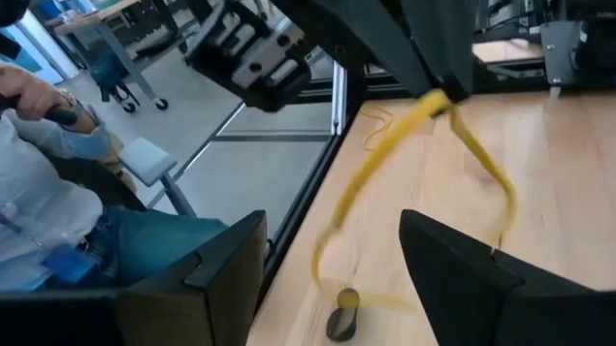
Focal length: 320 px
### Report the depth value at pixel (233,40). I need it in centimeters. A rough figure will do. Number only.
15

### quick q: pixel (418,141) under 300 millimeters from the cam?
No.

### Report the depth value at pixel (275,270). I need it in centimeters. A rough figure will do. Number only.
39

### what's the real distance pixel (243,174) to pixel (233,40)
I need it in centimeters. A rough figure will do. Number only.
187

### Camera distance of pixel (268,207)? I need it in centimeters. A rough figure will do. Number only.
168

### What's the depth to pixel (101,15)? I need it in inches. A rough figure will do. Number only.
103

